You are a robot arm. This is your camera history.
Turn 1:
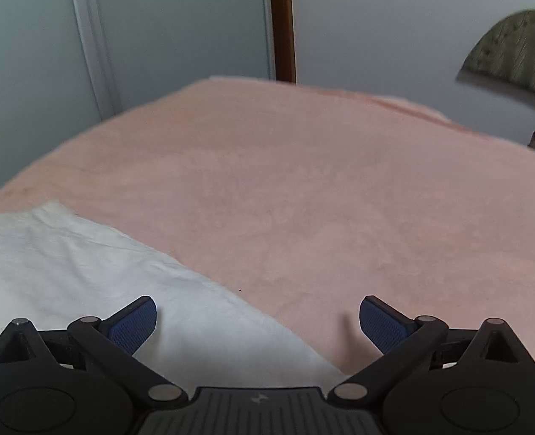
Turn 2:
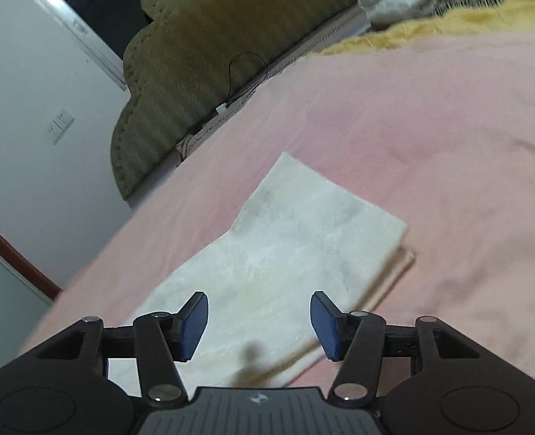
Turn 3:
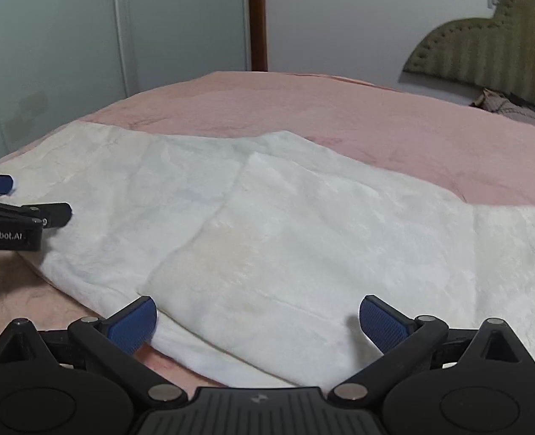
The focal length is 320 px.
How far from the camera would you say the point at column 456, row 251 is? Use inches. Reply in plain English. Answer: The estimated depth of the point at column 456, row 251 from the camera is 7.9 in.
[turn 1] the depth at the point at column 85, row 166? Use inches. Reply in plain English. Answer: Along the camera's viewing axis, the point at column 85, row 166 is 12.5 in out.
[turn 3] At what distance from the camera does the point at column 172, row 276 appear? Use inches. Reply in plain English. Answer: The distance between the camera and the point at column 172, row 276 comes out to 7.7 in.
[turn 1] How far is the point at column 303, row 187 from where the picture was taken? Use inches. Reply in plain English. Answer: In camera coordinates, the point at column 303, row 187 has a depth of 10.9 in.
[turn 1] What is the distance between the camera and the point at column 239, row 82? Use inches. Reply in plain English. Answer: The photo places the point at column 239, row 82 at a depth of 19.6 in.
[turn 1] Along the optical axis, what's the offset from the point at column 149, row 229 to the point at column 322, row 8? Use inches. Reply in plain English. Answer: With the point at column 149, row 229 set to zero depth, the point at column 322, row 8 sits at 33.0 in.
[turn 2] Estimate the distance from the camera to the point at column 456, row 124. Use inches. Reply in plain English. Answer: The camera depth at the point at column 456, row 124 is 9.1 in.
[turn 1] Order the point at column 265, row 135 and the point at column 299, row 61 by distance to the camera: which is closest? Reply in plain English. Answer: Depth-wise, of the point at column 265, row 135 and the point at column 299, row 61, the nearer is the point at column 265, row 135.
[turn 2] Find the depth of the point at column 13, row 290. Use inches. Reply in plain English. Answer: The photo places the point at column 13, row 290 at a depth of 50.4 in.
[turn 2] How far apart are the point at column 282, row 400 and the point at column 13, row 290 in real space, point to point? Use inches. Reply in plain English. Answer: The distance of the point at column 282, row 400 from the point at column 13, row 290 is about 74.3 in.
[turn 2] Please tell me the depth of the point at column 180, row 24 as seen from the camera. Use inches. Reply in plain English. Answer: The camera is separated from the point at column 180, row 24 by 50.1 in.
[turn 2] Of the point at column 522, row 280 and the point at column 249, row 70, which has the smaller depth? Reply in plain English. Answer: Comparing how far the point at column 522, row 280 and the point at column 249, row 70 are from the camera, the nearer is the point at column 522, row 280.
